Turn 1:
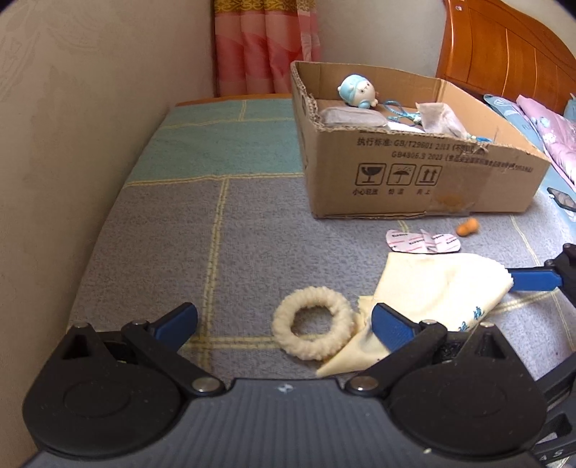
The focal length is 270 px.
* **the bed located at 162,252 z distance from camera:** 7 inches
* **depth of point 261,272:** 7 inches
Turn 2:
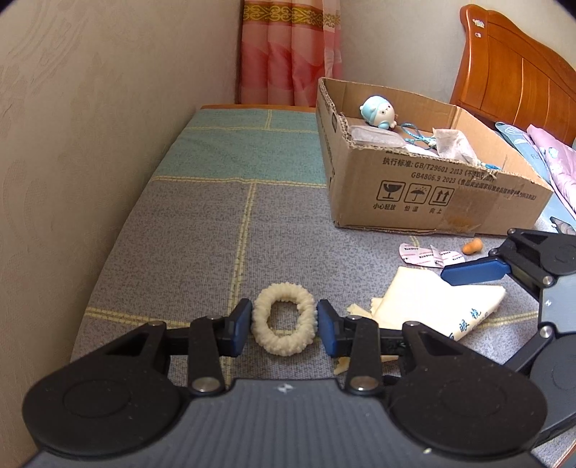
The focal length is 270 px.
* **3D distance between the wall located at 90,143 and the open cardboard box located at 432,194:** 11 inches
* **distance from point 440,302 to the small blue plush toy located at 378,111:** 11 inches
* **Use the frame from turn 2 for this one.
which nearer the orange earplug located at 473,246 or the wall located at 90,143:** the wall
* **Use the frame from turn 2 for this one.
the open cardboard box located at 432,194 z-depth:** 7 inches
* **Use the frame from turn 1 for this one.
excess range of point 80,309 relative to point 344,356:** 1 inch
